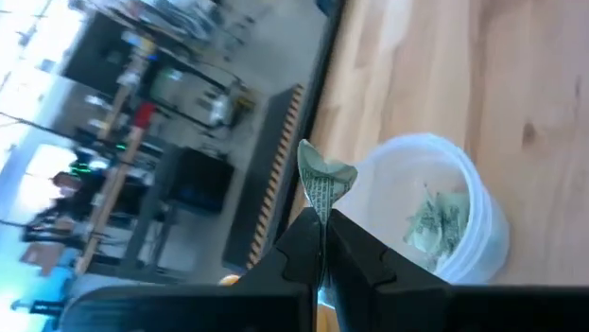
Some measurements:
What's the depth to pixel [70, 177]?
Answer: 9.3 feet
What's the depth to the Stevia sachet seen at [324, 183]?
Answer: 0.3 feet
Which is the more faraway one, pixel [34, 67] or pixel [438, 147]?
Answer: pixel [34, 67]
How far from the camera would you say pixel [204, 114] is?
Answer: 11.7 feet
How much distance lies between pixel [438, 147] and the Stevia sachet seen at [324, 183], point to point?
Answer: 0.4 feet
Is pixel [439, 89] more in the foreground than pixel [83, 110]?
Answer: yep
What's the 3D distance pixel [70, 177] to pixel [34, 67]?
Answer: 3.5 feet
